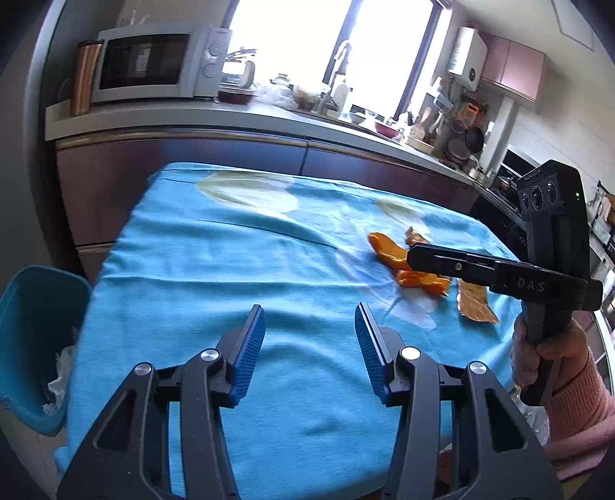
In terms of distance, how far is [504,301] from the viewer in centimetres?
31.4

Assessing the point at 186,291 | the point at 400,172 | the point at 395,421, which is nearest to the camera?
the point at 395,421

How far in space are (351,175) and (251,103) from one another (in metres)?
0.46

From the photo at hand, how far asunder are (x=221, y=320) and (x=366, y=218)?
11.53 inches

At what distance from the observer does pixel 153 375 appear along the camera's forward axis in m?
0.06

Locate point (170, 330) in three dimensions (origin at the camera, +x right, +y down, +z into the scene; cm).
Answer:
(-9.9, 5.8, 14.1)

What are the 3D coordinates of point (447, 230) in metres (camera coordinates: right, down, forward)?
(0.315, -0.042, 0.478)

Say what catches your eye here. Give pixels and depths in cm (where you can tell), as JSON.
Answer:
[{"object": "blue flowered tablecloth", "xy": [231, 269], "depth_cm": 20.8}, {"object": "blue bin", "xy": [35, 327]}, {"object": "microwave", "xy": [150, 62]}, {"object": "kitchen counter", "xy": [250, 115], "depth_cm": 50.7}, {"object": "pink sleeve", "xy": [577, 400]}]

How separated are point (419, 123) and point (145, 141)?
1.67 meters

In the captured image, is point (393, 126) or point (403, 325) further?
point (393, 126)

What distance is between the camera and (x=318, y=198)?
0.39m

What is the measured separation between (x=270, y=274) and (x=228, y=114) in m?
0.46

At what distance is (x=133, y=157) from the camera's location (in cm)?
41.3

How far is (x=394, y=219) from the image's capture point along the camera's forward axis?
420 millimetres

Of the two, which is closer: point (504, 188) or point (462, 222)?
point (462, 222)

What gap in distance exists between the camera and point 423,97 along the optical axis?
133.3 centimetres

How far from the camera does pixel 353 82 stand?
121.4 centimetres

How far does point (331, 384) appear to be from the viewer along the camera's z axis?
0.15m
